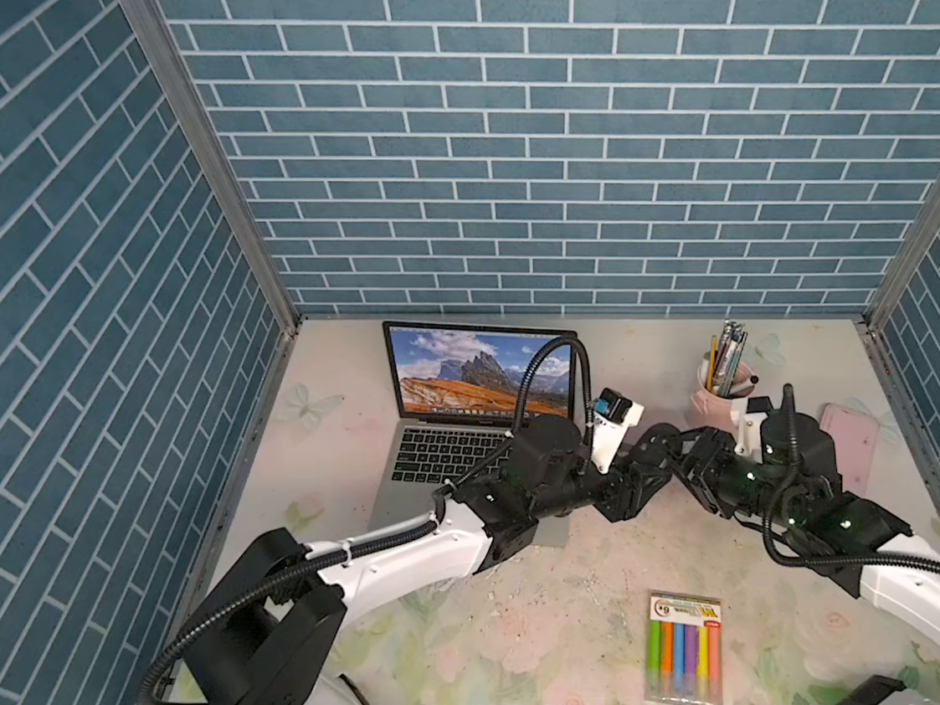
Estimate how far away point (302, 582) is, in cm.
47.6
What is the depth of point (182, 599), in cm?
92.5
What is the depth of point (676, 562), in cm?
92.1
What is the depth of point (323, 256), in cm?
116.0
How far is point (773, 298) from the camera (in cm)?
124.2
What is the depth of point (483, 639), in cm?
84.9
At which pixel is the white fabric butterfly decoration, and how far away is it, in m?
(298, 394), 1.116 m
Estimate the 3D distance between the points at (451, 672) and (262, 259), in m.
0.791
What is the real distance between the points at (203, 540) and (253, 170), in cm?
60.6
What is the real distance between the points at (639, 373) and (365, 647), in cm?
64.0
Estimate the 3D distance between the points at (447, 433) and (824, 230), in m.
0.766
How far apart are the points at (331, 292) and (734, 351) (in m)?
0.786
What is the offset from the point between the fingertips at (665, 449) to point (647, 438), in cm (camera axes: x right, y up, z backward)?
-2.2, 1.4, -0.3
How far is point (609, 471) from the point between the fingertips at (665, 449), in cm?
11.4
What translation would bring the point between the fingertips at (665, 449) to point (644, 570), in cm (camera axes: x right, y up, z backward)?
-1.2, -19.3, -11.4
